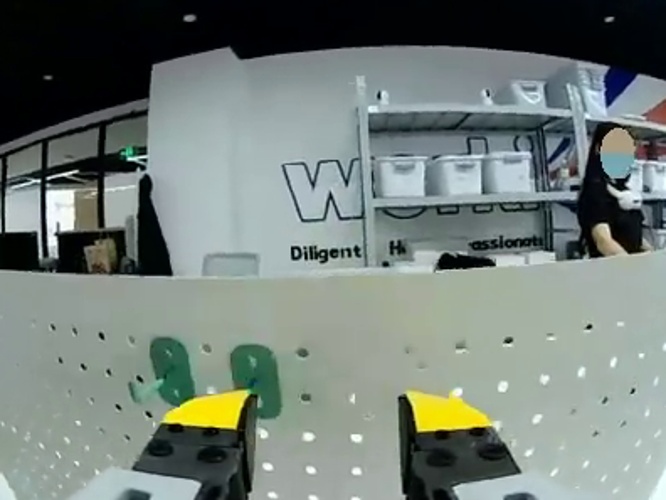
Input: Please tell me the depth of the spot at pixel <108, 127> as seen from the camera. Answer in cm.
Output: 326.2 cm
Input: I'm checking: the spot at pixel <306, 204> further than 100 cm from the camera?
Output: yes
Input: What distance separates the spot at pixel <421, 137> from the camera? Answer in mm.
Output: 2526 mm
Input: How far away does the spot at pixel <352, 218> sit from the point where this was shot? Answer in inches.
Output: 103.6 in
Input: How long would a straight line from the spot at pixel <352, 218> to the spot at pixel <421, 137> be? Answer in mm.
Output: 806 mm
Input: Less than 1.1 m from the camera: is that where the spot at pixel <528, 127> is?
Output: no
